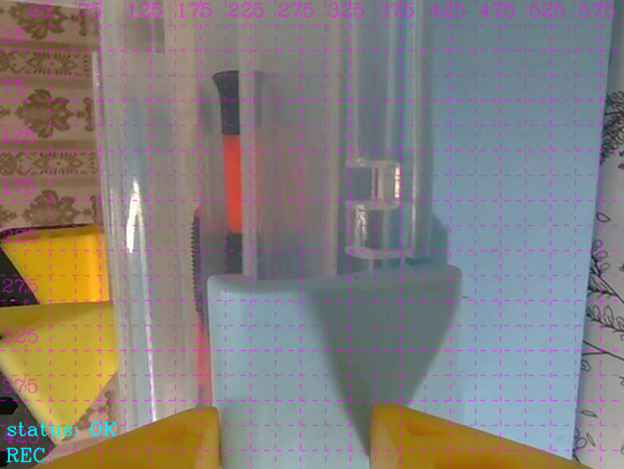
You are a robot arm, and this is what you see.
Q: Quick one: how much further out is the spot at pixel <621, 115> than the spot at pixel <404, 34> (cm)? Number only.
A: 3.7
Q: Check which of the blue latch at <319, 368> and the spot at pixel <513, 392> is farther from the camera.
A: spot at pixel <513, 392>
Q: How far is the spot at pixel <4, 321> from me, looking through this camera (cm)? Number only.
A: 14.2
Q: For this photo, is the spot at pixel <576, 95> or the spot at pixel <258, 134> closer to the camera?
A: spot at pixel <258, 134>
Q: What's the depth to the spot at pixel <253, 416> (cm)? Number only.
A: 8.6
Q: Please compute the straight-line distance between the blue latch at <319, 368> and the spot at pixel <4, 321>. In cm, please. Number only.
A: 10.5
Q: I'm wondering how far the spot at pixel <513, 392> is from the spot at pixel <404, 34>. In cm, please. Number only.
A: 9.5
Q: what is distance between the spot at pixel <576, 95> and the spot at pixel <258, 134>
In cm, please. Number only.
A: 8.9
